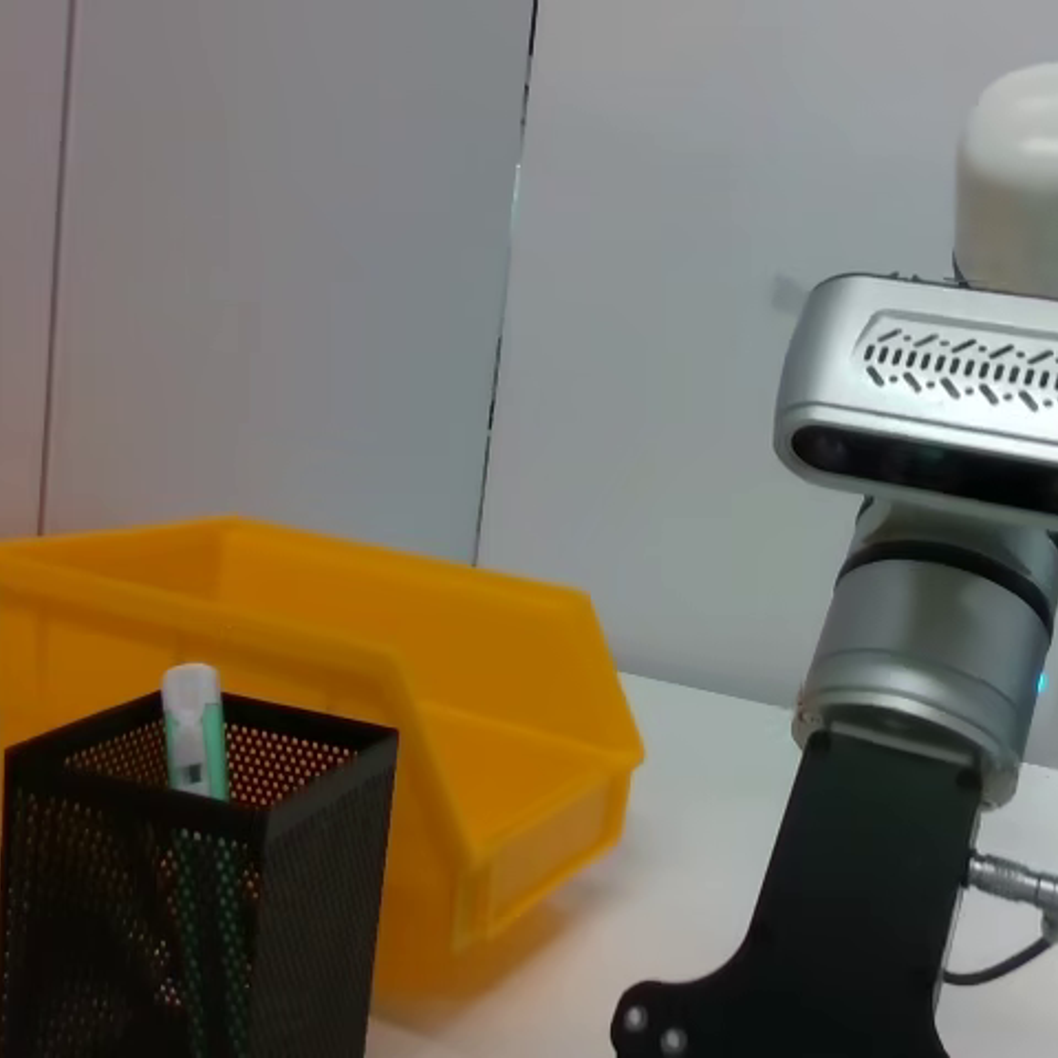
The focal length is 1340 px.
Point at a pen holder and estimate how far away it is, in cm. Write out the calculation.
Location: (179, 924)
Endpoints: (0, 870), (381, 889)
Apparent size = sqrt((381 - 0)^2 + (889 - 870)^2) = 381 px
Actual size ≈ 9.4 cm
Depth = focal length * actual size / apparent size = 1340 * 9.4 / 381 = 33.1 cm
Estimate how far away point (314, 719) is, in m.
0.38
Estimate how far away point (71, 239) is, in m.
0.55
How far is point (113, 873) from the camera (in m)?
0.32
